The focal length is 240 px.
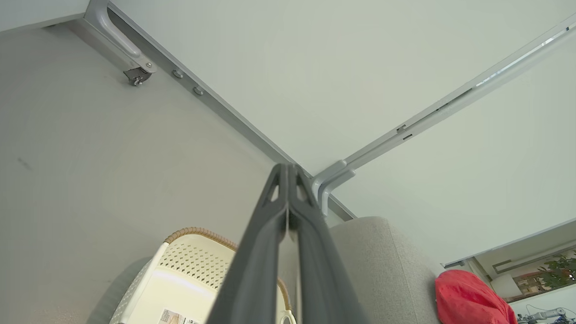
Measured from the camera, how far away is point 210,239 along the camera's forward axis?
1.455 ft

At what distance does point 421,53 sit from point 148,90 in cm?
83.1

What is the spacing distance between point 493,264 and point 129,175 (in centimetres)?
571.2

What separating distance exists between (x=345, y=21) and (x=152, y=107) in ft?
2.01

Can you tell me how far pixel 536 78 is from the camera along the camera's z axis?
0.73 meters

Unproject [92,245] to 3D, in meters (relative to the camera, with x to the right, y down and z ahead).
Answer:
(-0.365, 0.157, 0.426)

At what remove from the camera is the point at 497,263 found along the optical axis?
164.04 inches

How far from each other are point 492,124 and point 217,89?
971 mm

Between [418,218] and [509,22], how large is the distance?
2.787ft

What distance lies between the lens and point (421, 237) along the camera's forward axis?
1.27 m

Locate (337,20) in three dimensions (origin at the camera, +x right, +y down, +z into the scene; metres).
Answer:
(0.140, -0.398, 0.666)

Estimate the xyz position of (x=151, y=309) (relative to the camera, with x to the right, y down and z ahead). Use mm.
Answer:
(-253, 275, 431)

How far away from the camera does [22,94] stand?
453 mm

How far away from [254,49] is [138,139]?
0.43 metres

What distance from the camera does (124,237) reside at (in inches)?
18.64

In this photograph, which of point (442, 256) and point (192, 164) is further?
point (442, 256)

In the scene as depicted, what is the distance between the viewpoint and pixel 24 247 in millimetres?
355

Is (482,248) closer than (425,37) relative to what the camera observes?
No

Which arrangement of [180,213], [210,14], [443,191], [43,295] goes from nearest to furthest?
1. [43,295]
2. [180,213]
3. [210,14]
4. [443,191]

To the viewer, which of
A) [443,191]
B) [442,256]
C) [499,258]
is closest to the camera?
[443,191]

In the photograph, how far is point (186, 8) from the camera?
66.6cm

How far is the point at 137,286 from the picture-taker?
304mm

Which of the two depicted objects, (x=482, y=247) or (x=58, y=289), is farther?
(x=482, y=247)
